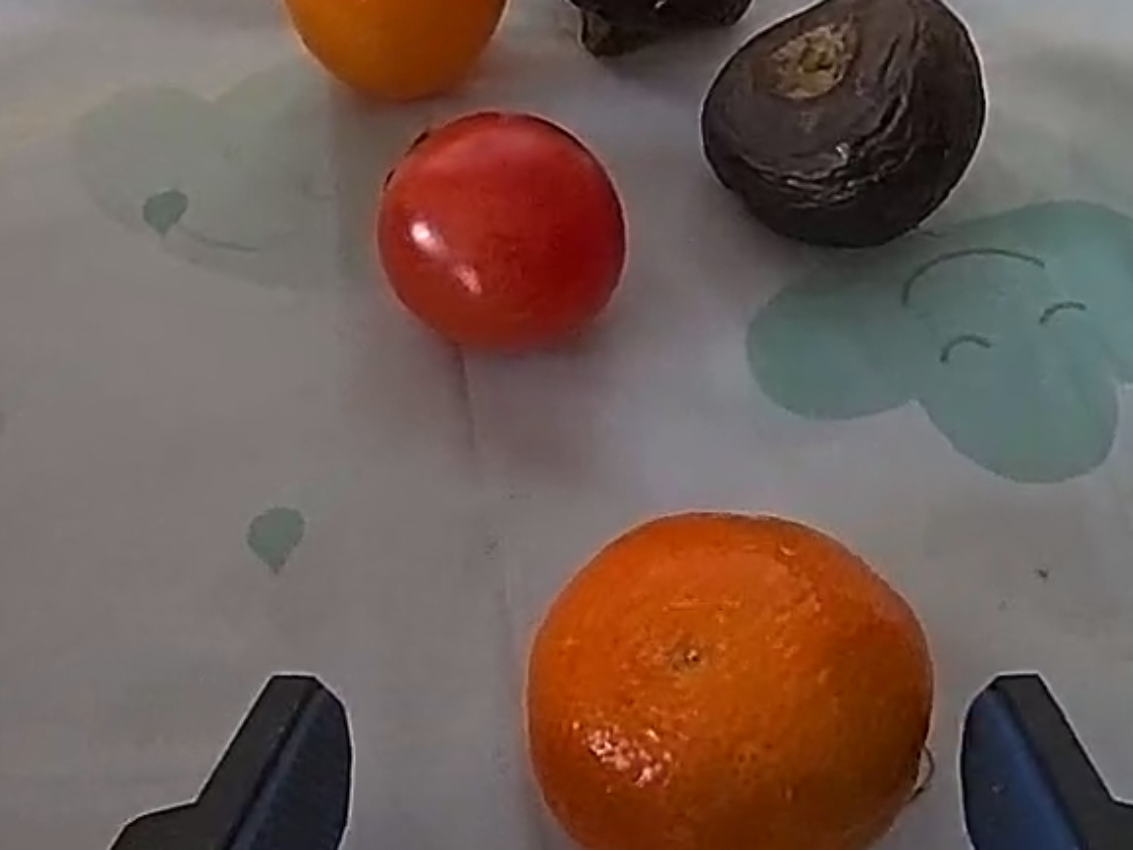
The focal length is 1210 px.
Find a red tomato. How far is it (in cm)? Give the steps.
Pixel: (499, 226)
Edges: (377, 230), (625, 230)
Span in pixels = 625 - 377 = 248 px
Physical span ≈ 3.1 cm
Distance from the camera = focal length · physical span / span in pixels = 1210 · 3.1 / 248 = 15.1 cm
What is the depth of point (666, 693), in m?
0.108
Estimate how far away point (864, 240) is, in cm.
16.4
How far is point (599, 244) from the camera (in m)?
0.149
